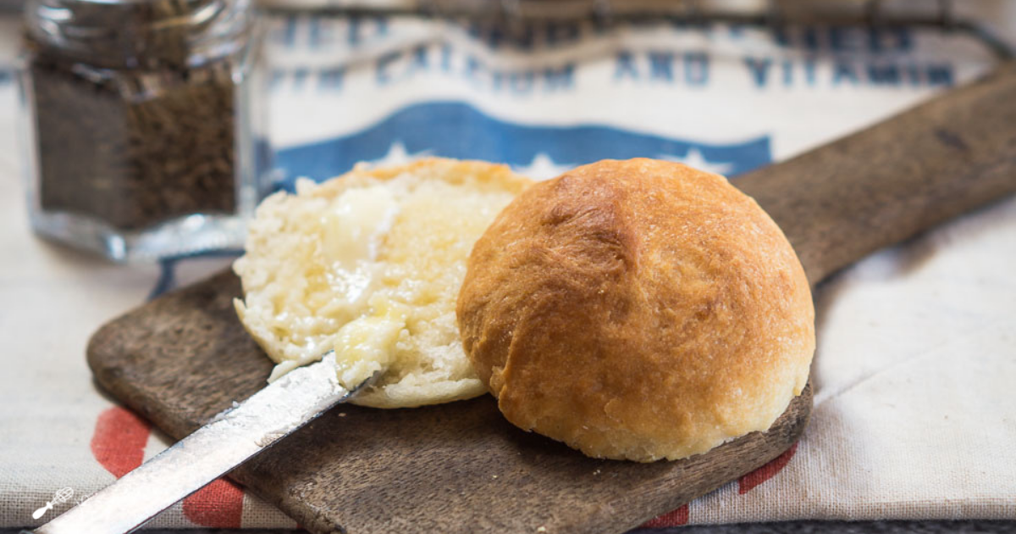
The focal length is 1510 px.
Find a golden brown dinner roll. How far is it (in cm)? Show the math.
Pixel: (636, 311)
Edges: (462, 290), (813, 332)
Size in the image = sqrt((813 - 462)^2 + (332 - 290)^2) = 354 px
Physical size ≈ 8.3 cm
Distance = focal length * physical size / size in the image = 1510 * 8.3 / 354 = 35.4 cm
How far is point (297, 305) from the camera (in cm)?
39.6
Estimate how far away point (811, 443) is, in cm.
38.0
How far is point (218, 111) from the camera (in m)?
0.463
